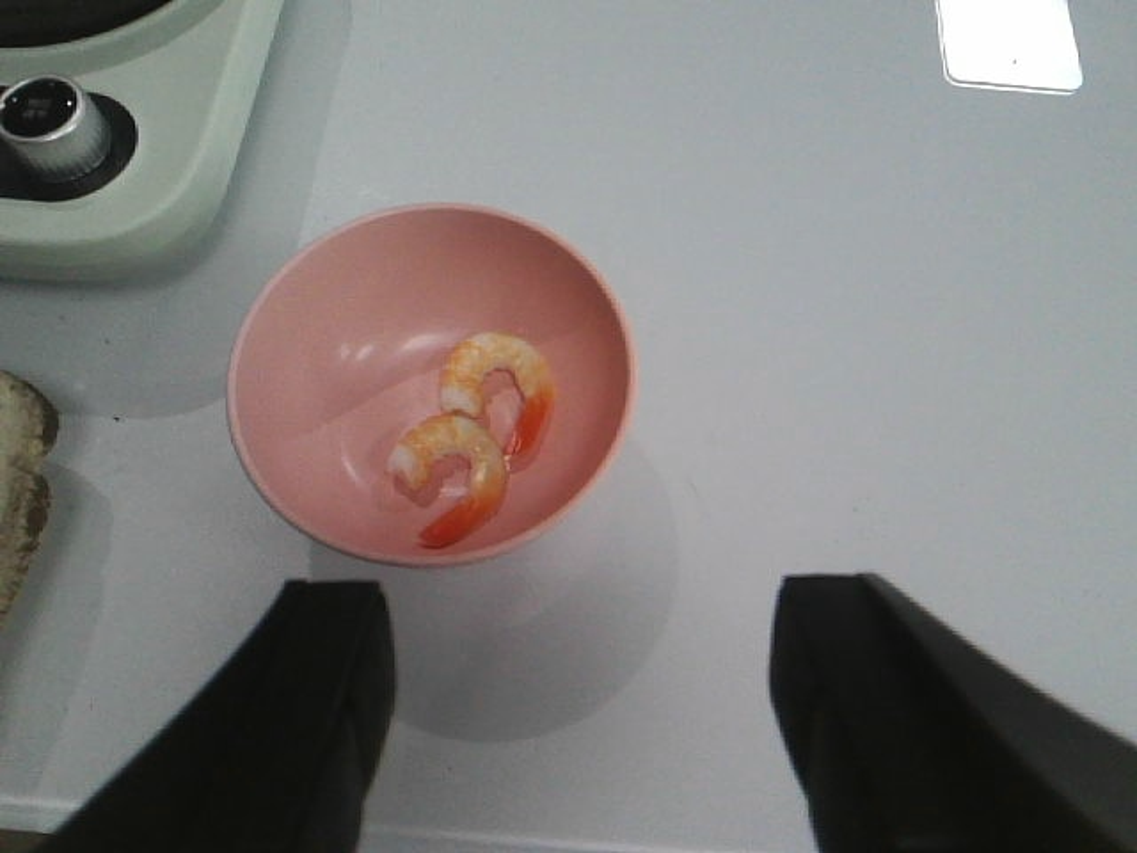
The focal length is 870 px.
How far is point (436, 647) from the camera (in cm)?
31.3
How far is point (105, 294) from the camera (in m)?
0.368
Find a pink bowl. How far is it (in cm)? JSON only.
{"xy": [345, 338], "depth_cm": 33.0}
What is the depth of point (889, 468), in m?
0.344
